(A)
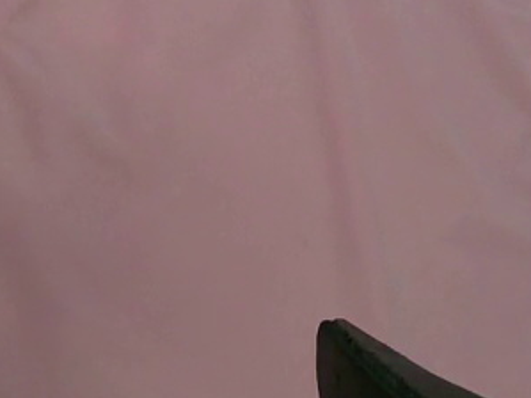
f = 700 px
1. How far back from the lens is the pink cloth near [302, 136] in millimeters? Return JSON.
{"estimate_mm": 359}
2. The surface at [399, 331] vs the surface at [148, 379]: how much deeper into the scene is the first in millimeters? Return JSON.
{"estimate_mm": 81}
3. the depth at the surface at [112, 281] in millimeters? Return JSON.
{"estimate_mm": 292}
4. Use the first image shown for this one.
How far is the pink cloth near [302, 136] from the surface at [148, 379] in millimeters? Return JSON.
{"estimate_mm": 144}
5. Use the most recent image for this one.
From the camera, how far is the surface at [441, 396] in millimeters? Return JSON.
{"estimate_mm": 101}
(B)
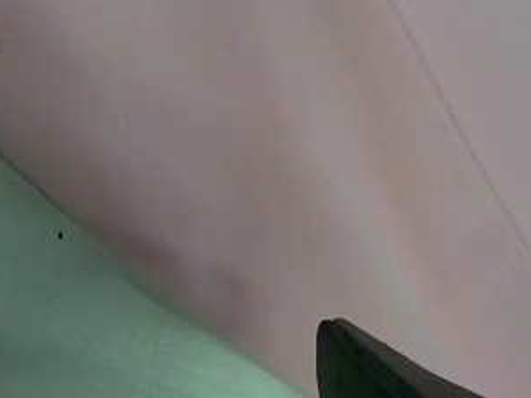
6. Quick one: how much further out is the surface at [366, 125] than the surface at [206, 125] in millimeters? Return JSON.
{"estimate_mm": 28}
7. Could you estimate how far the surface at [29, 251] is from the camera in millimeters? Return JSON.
{"estimate_mm": 152}
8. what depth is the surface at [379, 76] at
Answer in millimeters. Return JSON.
{"estimate_mm": 198}
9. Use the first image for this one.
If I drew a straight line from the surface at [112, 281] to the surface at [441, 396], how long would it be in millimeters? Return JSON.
{"estimate_mm": 211}
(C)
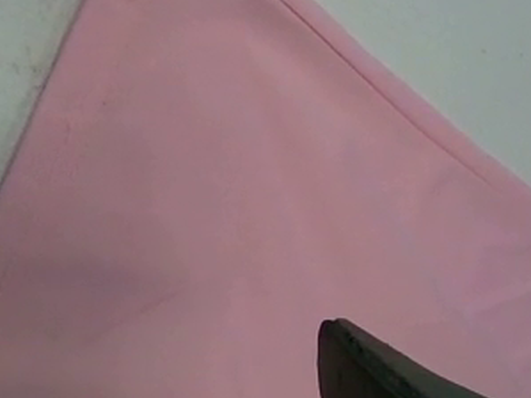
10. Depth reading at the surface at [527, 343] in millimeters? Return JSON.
{"estimate_mm": 364}
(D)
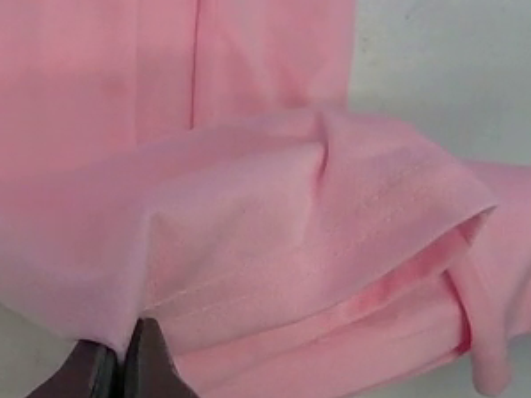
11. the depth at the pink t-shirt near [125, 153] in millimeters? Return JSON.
{"estimate_mm": 303}
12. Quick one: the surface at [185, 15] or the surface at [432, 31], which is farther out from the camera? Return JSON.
{"estimate": "surface at [432, 31]"}
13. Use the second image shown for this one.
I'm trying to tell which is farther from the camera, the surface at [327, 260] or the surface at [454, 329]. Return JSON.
{"estimate": "surface at [454, 329]"}
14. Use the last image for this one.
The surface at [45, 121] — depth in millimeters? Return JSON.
{"estimate_mm": 287}
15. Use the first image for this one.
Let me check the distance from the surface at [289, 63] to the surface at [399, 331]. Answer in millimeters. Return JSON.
{"estimate_mm": 149}
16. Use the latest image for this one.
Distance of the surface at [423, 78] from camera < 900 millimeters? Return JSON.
{"estimate": true}
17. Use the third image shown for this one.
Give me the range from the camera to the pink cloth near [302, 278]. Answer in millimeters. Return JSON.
{"estimate_mm": 266}
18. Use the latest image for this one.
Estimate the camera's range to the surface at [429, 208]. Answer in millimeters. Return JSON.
{"estimate_mm": 206}
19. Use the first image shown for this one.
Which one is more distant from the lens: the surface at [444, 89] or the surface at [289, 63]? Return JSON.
{"estimate": "surface at [444, 89]"}
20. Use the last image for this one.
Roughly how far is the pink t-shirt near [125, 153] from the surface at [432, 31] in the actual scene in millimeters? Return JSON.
{"estimate_mm": 204}
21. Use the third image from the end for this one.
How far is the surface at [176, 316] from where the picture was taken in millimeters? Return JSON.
{"estimate_mm": 178}
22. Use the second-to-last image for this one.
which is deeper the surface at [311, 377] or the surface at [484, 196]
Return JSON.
{"estimate": "surface at [484, 196]"}
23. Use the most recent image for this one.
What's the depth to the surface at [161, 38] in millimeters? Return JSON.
{"estimate_mm": 321}
